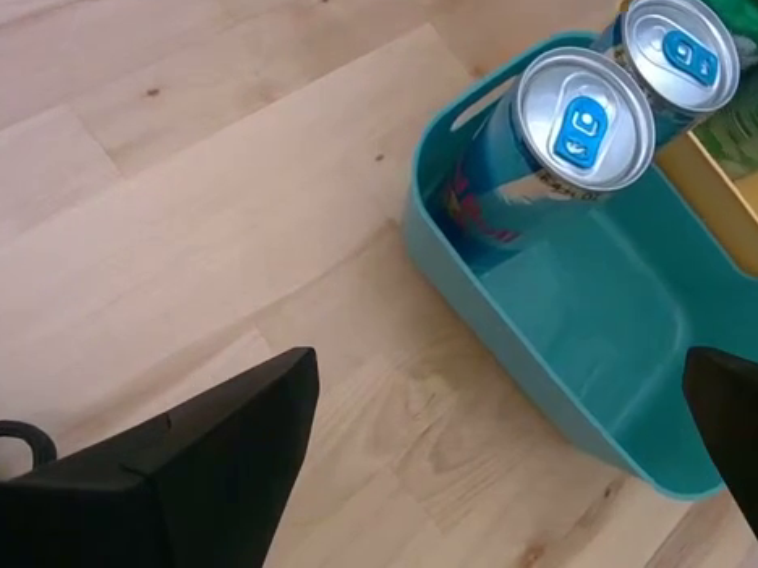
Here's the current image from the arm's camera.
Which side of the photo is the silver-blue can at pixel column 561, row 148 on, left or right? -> Right
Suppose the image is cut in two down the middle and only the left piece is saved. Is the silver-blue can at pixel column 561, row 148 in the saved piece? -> No
